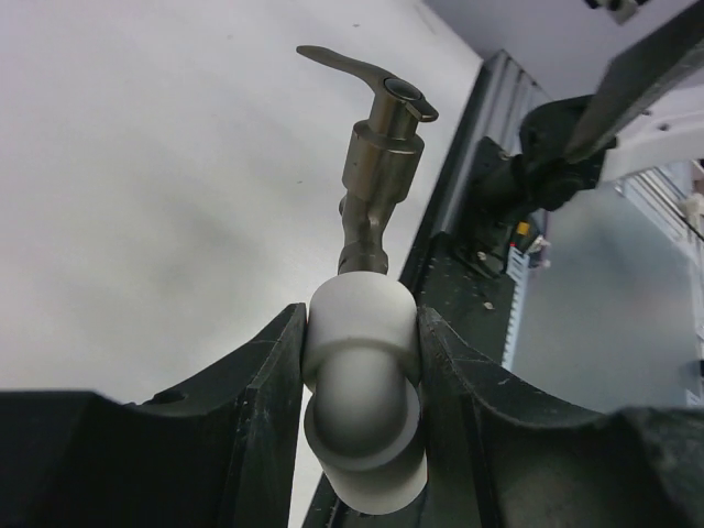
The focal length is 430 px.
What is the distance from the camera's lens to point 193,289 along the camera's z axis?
0.31 meters

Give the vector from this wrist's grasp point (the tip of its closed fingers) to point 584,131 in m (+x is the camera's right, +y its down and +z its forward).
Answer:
(0.087, -0.071, 0.016)

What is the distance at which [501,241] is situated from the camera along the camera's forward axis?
48.2 cm

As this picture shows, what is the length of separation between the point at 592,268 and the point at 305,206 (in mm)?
436

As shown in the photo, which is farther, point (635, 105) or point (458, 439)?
point (635, 105)

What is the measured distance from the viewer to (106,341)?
0.27 metres

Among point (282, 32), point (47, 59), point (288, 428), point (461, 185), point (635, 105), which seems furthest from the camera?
point (461, 185)

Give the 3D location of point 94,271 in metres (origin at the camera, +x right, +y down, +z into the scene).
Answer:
(-0.171, 0.004, 0.276)

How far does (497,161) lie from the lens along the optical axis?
0.54m

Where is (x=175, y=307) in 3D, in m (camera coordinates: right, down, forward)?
(-0.126, 0.030, 0.295)

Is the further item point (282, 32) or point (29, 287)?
point (282, 32)

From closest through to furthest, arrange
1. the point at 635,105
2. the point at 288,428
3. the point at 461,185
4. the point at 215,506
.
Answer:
the point at 215,506, the point at 288,428, the point at 635,105, the point at 461,185

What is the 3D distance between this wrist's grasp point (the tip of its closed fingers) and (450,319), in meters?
0.29

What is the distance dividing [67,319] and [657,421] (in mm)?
304

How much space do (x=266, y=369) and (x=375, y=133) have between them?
106 mm

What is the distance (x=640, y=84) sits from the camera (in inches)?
5.97

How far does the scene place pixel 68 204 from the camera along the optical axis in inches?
11.05

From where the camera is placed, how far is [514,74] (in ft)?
2.17

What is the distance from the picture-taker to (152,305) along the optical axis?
0.29m

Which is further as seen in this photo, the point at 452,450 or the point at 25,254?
the point at 25,254

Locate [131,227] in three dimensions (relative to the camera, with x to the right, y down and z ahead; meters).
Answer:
(-0.158, -0.026, 0.297)

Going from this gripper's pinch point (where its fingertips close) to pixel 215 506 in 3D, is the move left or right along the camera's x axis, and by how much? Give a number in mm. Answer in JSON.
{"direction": "left", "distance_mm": 22}

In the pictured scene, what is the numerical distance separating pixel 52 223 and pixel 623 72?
1.057 ft

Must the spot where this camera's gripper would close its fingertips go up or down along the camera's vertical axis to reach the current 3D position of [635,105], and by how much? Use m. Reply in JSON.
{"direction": "up", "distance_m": 0.076}

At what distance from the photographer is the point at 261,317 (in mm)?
326

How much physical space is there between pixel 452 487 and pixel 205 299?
0.871ft

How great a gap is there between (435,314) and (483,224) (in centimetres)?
36.0
